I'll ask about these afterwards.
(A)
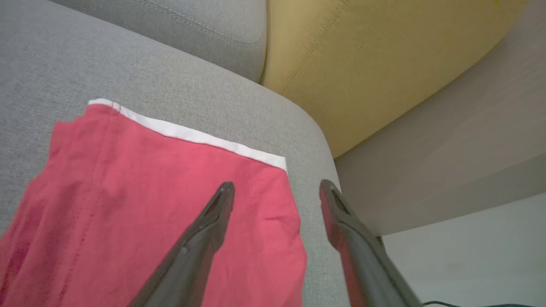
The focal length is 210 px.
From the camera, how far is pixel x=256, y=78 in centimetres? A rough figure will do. About 46 cm.
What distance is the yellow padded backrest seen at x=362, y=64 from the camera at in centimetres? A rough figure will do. About 36 cm.
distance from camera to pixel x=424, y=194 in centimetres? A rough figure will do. About 43 cm.
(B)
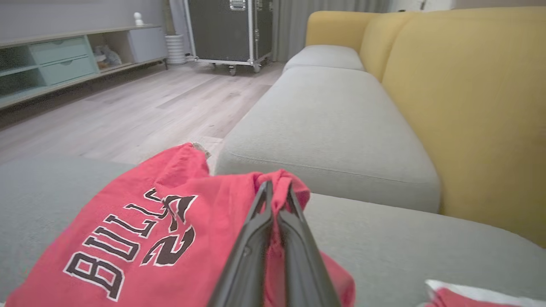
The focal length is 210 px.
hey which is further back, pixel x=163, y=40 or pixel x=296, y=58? Pixel x=163, y=40.
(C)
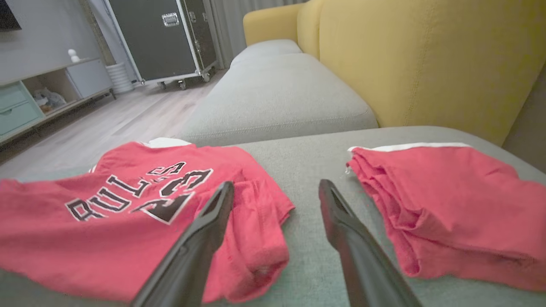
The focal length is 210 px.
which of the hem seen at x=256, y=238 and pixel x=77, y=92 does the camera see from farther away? Pixel x=77, y=92.
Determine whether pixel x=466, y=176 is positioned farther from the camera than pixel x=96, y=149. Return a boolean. False
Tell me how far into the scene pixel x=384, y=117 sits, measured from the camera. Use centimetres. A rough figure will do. About 56 cm.
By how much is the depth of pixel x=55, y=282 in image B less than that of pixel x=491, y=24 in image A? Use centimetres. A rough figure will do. 13 cm.
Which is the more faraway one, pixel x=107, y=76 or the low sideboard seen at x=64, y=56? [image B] Pixel x=107, y=76.
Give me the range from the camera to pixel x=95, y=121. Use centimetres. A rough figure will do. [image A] About 16 cm.
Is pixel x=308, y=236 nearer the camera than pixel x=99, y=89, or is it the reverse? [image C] Pixel x=308, y=236.
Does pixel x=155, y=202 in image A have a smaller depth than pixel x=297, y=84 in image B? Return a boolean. True
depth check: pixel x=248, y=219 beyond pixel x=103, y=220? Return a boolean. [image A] True
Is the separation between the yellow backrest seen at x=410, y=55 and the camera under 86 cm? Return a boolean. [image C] True
